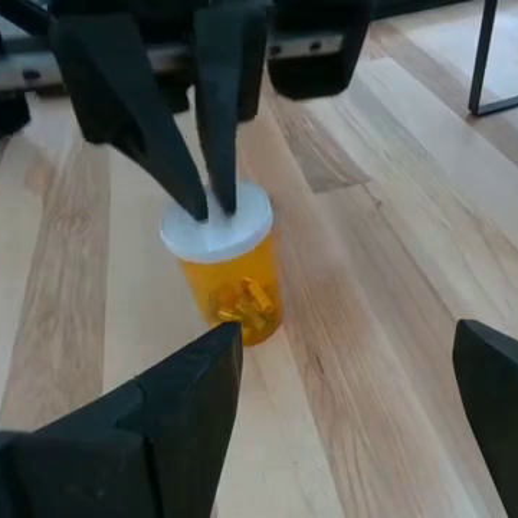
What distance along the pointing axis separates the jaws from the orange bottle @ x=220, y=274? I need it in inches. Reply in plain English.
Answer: Only counting the approach direction, the orange bottle @ x=220, y=274 is forward of the fingertip plane by 3.0 in.
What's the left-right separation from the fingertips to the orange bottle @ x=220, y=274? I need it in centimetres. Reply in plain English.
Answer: The left/right gap between the gripper fingers and the orange bottle @ x=220, y=274 measures 4.5 cm left.
